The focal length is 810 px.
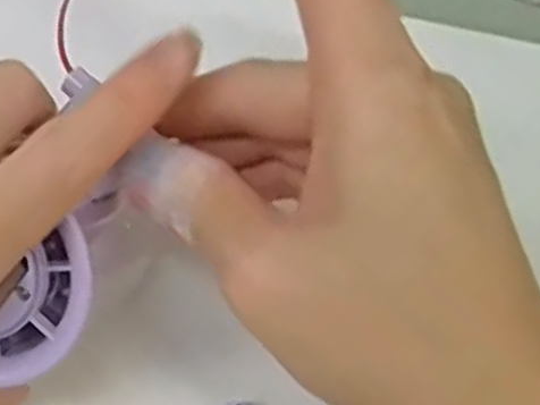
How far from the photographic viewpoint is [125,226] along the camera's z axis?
23.2 centimetres

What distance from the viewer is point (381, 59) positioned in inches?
6.14

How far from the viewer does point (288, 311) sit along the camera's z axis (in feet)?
0.514

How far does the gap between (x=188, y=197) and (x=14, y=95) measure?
1.78 inches

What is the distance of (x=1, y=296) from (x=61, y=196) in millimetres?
33

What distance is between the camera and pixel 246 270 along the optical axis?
159 millimetres

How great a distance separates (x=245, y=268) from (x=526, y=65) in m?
0.166

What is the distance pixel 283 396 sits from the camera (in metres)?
0.243

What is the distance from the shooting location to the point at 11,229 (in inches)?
6.63

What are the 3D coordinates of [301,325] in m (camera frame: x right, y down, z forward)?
(0.006, 0.024, 0.156)

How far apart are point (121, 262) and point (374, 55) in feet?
0.341

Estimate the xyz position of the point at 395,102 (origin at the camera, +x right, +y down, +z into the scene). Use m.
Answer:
(0.023, -0.018, 0.154)

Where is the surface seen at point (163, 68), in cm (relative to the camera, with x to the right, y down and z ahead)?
(-2.4, -2.9, 18.2)

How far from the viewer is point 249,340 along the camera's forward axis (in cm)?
24.7

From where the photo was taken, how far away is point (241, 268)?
0.159 meters

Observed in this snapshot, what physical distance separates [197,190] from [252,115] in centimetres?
2.3

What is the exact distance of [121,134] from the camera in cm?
17.6
